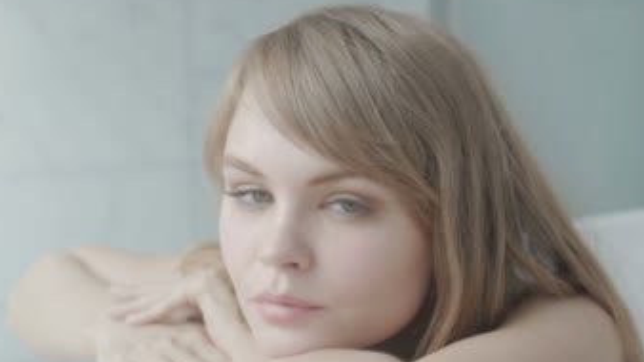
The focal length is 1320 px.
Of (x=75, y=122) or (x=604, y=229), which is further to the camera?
(x=75, y=122)

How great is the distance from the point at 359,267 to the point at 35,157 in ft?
4.60

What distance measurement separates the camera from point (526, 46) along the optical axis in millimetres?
2749

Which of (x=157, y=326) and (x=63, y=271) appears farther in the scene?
(x=63, y=271)

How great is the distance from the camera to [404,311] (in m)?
1.01

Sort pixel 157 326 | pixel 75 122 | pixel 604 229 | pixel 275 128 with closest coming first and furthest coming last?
pixel 275 128 < pixel 157 326 < pixel 604 229 < pixel 75 122

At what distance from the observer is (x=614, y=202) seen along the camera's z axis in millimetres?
2876

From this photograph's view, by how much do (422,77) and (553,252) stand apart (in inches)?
8.5

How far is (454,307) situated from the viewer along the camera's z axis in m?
1.00

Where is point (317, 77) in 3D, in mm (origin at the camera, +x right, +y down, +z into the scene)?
(-3, -74, 956)

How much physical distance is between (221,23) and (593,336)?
155 centimetres

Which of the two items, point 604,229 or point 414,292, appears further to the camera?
point 604,229

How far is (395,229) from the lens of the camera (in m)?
0.96

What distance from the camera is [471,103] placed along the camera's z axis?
991mm

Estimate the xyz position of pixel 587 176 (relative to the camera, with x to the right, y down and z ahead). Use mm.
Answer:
(571, -11, 2823)

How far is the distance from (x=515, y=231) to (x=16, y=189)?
1.38 metres

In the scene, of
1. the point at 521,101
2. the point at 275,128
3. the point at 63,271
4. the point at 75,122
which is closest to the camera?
the point at 275,128

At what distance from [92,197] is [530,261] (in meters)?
1.42

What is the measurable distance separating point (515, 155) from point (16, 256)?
4.58 feet

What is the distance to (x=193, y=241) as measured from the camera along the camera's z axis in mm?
2457

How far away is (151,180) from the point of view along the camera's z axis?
7.87 ft

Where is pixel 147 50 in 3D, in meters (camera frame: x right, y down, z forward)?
(-0.31, -0.23, 2.37)

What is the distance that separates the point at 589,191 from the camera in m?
2.85
